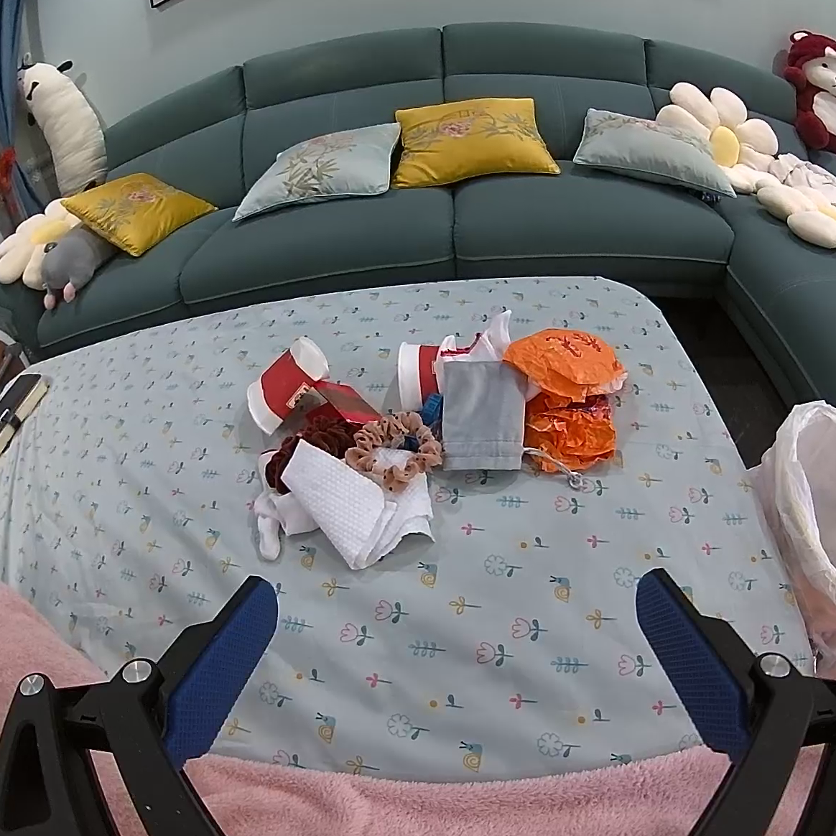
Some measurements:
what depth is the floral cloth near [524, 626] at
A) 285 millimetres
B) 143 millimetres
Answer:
A
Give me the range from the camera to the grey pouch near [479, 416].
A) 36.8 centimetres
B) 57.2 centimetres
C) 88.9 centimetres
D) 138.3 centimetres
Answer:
A
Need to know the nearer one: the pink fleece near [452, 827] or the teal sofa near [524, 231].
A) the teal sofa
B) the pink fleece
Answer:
B
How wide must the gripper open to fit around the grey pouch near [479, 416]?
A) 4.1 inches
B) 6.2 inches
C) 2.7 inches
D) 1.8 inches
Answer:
C
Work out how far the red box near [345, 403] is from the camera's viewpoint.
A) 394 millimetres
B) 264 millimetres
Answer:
A
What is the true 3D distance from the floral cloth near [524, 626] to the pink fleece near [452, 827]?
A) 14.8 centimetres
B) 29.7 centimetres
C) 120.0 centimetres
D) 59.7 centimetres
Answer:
A
